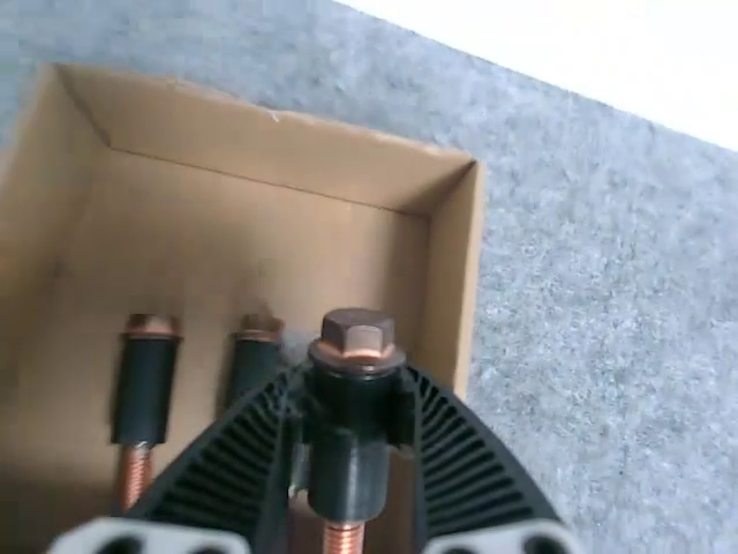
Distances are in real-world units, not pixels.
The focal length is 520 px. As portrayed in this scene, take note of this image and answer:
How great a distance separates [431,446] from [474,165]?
4.79 inches

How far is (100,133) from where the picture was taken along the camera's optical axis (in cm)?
20.5

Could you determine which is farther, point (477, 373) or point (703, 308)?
point (703, 308)

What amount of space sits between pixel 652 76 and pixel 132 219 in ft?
0.82

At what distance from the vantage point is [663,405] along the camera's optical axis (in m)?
0.23

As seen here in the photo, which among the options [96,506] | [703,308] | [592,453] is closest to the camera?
[96,506]

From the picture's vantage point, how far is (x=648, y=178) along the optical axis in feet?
0.88

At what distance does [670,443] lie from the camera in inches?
8.83

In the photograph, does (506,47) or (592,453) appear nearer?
(592,453)

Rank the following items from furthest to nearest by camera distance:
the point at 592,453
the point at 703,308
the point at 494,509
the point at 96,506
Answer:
the point at 703,308 > the point at 592,453 > the point at 96,506 > the point at 494,509

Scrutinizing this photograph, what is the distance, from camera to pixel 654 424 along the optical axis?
226 mm

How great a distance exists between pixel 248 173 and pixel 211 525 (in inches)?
6.56

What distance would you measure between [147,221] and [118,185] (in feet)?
0.07

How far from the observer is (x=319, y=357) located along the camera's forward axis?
10.4 centimetres

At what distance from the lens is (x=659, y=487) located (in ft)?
0.71

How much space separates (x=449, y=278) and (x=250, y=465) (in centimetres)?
11.7

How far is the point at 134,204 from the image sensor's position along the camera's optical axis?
0.698 ft

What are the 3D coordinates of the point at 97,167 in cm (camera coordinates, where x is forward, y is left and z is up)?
(20.9, 11.4, 4.4)

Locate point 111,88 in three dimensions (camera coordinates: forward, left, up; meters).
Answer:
(0.179, 0.093, 0.065)

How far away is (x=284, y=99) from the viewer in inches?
9.57

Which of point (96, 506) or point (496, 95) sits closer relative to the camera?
point (96, 506)

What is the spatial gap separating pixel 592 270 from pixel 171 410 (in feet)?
0.62

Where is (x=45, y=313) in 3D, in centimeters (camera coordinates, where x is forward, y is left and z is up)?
(19.3, 12.4, -1.3)
